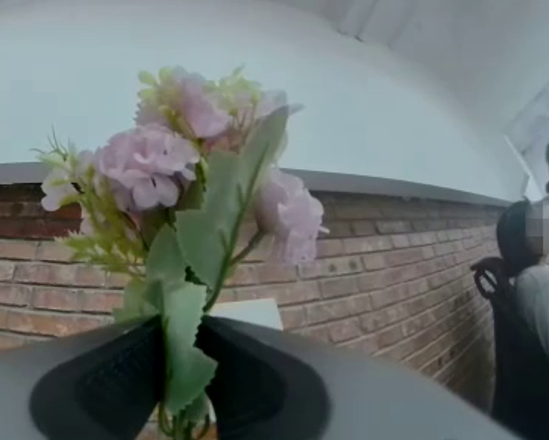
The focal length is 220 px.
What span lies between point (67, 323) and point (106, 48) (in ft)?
2.836

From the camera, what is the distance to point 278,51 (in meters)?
0.861

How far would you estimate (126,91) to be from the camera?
45.4cm

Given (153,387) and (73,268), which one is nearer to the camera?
(153,387)

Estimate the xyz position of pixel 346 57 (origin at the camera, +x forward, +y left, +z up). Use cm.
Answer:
(115.2, -46.5, 88.9)

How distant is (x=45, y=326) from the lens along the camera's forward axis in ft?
0.927

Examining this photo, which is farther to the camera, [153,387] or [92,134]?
[92,134]

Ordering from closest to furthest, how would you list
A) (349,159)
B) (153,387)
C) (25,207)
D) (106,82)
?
(153,387) < (25,207) < (106,82) < (349,159)

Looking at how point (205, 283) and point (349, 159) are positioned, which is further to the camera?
point (349, 159)

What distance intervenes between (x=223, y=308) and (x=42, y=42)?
1.111 m

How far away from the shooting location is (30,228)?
327mm

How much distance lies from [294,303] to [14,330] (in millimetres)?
670

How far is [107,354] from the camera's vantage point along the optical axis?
51 millimetres

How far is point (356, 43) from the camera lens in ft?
4.640

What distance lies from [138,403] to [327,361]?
2.91 inches

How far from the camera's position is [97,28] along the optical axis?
0.521 m

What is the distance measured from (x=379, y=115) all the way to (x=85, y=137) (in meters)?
1.060

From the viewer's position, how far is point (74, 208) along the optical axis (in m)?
0.400

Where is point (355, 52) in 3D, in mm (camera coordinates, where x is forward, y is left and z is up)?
(1272, -580, 1016)

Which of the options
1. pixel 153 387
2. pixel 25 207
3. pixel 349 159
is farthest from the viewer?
pixel 349 159

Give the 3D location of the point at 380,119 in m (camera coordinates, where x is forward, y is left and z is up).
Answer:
(0.906, -0.456, 0.396)

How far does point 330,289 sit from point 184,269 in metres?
0.599

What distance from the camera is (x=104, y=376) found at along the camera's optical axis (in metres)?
0.047
